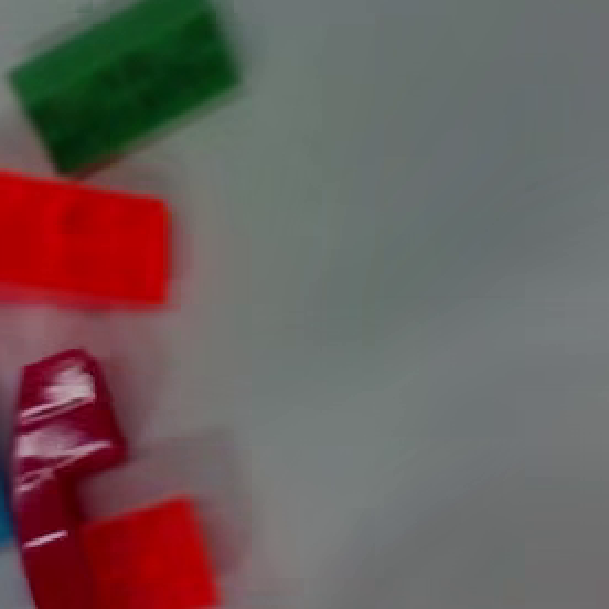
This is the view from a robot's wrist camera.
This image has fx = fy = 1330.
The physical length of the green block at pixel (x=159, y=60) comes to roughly 1.2 inches.
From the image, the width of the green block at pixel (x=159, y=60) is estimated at 0.7 inches.
